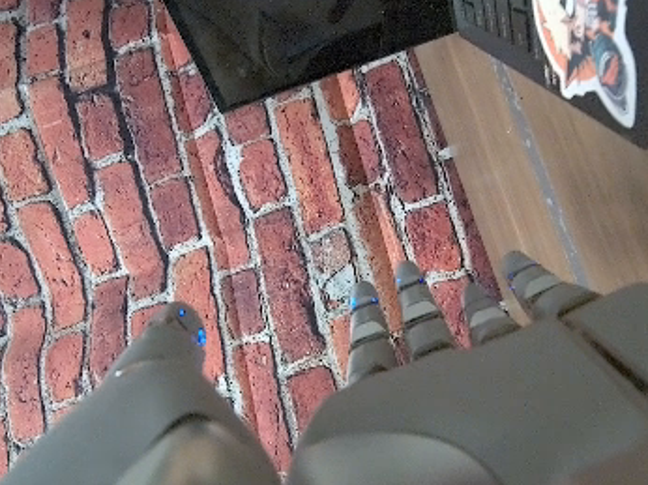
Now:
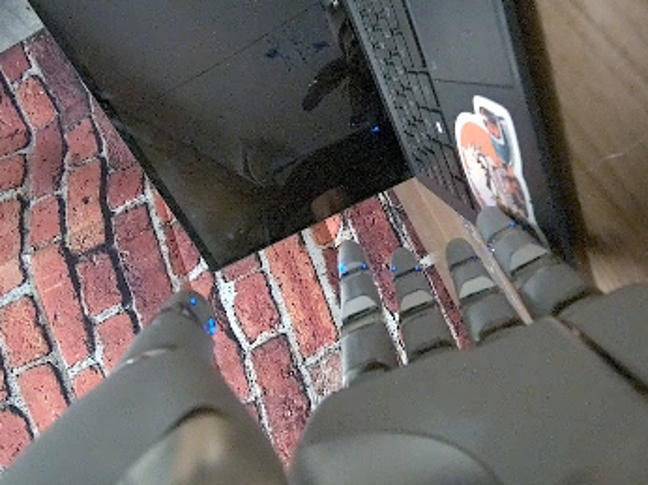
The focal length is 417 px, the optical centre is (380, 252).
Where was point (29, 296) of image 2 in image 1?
[27, 130]
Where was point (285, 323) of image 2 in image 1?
[291, 196]
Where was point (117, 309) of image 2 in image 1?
[118, 157]
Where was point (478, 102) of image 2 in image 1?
out of view
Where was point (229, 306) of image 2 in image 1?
[234, 170]
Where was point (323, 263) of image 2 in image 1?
[336, 140]
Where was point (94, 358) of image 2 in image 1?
[94, 203]
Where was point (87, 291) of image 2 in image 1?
[87, 133]
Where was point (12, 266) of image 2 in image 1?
[8, 95]
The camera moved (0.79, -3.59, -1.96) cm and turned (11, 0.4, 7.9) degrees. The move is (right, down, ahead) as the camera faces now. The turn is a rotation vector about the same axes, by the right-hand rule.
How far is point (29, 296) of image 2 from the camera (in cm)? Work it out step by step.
Match in image 1: (27, 130)
Lens distortion: small, but non-square pixels can throw off triangulation
Depth by eye ≈ 64.8 cm
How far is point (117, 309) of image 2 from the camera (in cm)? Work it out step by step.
Match in image 1: (118, 157)
Lens distortion: small, but non-square pixels can throw off triangulation
Depth by eye ≈ 63.4 cm
